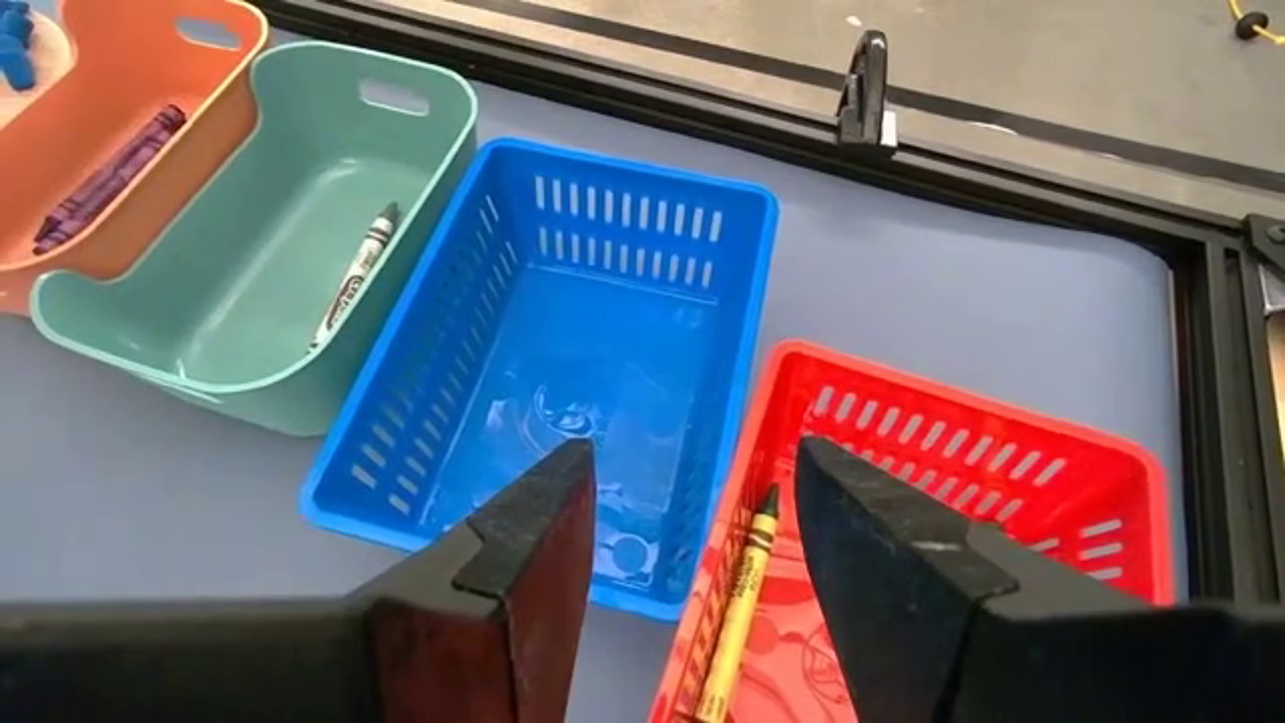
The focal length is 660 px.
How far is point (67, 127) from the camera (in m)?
0.290
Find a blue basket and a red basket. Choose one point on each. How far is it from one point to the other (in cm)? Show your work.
Blue basket: at (573, 328), depth ≈ 26.9 cm
Red basket: at (1033, 472), depth ≈ 20.1 cm
Difference across the image ≈ 15.7 cm
Depth difference = 26.9 - 20.1 = 6.8 cm
Total distance = sqrt(difference across the image^2 + depth difference^2) = sqrt(15.7^2 + 6.8^2) = 17.1 cm
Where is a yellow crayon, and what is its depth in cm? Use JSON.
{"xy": [725, 665], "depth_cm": 19.8}
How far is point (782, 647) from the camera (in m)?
0.209
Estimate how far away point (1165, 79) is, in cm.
168.7
